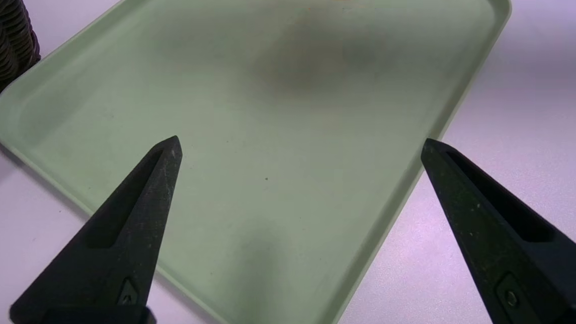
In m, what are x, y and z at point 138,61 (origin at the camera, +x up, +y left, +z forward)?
(0.080, 0.119, 0.251)

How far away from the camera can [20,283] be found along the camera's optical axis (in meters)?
0.189

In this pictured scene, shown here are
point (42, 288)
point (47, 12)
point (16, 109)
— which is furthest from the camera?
point (47, 12)

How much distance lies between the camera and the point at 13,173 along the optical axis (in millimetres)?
212

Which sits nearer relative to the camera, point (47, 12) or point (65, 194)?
point (65, 194)

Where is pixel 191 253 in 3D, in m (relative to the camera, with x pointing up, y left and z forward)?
(-0.058, 0.062, 0.205)

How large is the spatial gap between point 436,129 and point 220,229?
7.17 inches

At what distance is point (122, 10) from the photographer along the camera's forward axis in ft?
0.851

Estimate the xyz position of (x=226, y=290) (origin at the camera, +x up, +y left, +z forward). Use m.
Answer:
(-0.079, 0.038, 0.200)

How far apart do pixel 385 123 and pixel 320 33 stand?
97 millimetres

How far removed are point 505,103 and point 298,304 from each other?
0.238 meters

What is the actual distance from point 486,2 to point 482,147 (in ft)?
0.530

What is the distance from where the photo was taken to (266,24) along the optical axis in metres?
0.279

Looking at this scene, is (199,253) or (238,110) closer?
(199,253)

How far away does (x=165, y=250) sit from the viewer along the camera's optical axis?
0.668ft

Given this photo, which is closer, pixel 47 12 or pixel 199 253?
pixel 199 253

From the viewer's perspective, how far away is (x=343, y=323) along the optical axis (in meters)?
0.202

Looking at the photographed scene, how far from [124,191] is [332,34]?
0.244 meters

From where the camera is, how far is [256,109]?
248mm

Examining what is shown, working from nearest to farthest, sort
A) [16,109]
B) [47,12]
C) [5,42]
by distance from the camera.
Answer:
[5,42], [16,109], [47,12]

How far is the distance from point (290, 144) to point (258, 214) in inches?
2.25

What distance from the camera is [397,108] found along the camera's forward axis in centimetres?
26.2

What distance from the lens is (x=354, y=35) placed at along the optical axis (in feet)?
0.935
